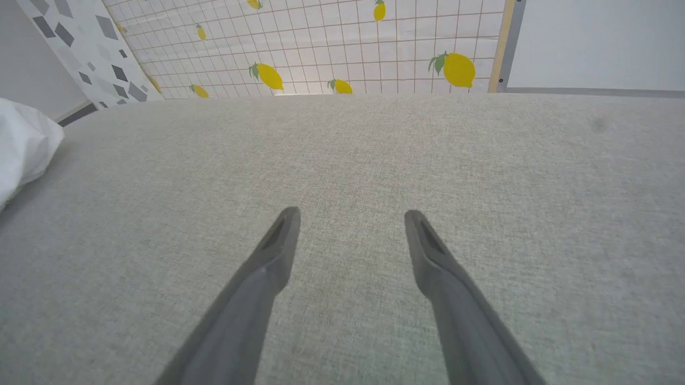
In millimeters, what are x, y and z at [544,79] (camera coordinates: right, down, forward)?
(592, -330, 749)

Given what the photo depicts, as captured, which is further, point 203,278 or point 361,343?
point 203,278

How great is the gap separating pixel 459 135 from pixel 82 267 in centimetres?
26.0

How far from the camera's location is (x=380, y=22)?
0.63 meters

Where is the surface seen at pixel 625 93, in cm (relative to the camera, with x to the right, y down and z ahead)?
(75.2, -26.5, 65.9)

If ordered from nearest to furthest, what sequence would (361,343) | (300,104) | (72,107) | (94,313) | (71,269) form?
(361,343) → (94,313) → (71,269) → (300,104) → (72,107)

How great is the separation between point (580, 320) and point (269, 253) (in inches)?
4.58

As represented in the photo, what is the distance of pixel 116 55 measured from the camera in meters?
0.96

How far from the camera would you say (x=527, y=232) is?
0.12 metres

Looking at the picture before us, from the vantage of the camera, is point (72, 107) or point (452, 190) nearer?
point (452, 190)

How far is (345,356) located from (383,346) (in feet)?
0.05

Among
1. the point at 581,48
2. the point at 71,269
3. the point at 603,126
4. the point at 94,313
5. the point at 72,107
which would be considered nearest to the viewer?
the point at 94,313

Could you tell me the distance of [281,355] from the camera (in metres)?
0.10

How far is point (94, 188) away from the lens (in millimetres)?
217

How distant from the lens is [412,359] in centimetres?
9.4

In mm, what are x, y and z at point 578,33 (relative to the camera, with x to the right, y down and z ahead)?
(615, -415, 650)

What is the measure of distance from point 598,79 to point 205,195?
1.02 m

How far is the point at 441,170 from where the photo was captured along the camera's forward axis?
0.545ft

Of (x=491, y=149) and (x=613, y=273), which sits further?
(x=491, y=149)

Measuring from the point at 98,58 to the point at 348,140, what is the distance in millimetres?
1345

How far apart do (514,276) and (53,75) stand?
209.4 centimetres

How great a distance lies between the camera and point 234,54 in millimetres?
815

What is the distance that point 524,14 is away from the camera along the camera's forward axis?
0.66 metres
